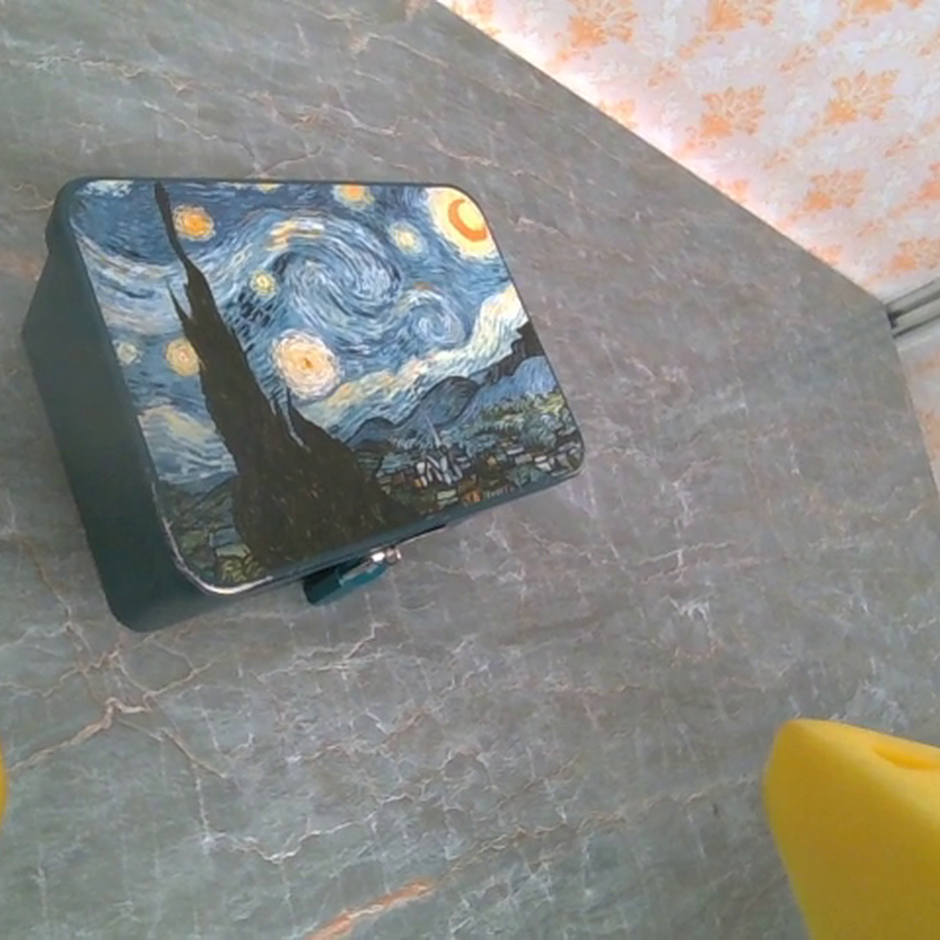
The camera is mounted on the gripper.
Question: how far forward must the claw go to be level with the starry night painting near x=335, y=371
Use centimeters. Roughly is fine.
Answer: 17 cm.

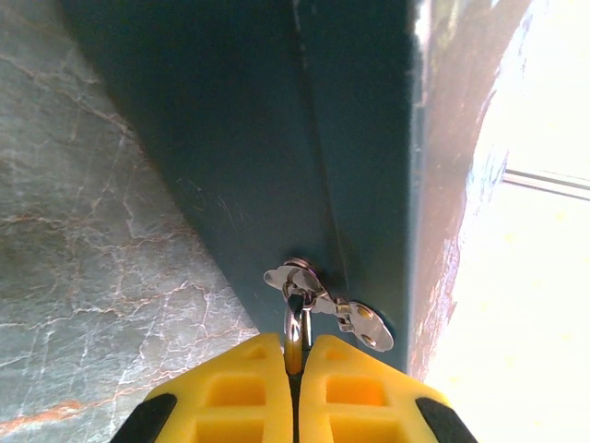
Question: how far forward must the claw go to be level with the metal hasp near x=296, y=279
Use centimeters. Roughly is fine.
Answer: 1 cm.

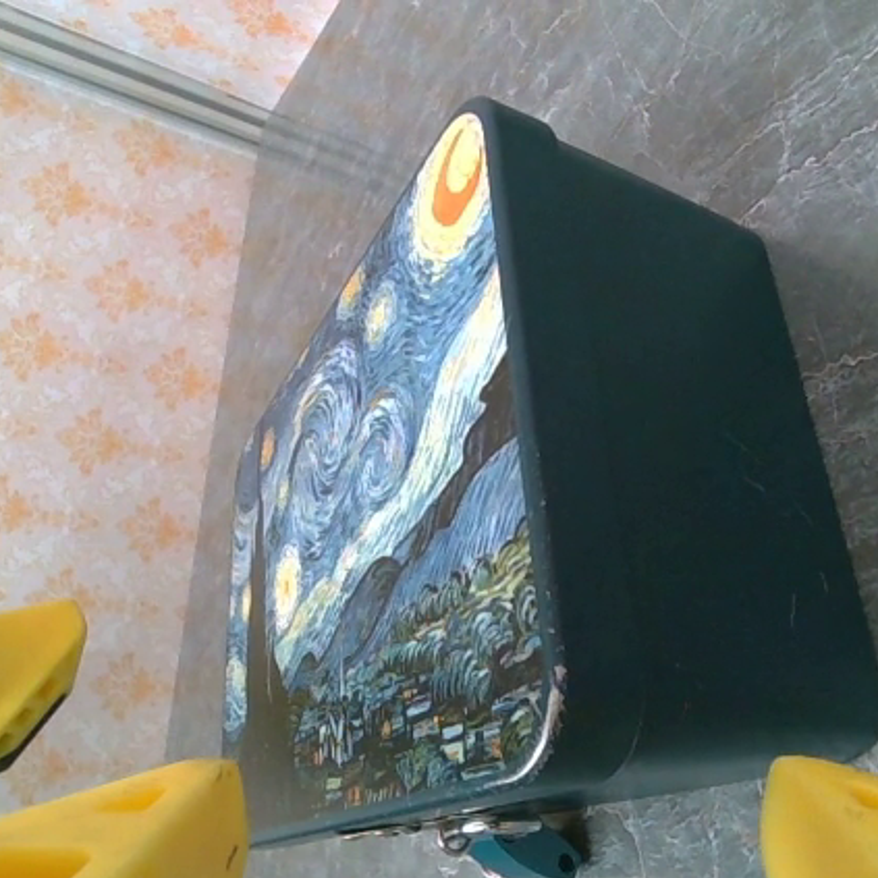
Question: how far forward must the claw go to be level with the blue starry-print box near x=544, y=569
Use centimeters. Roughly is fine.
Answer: 3 cm.

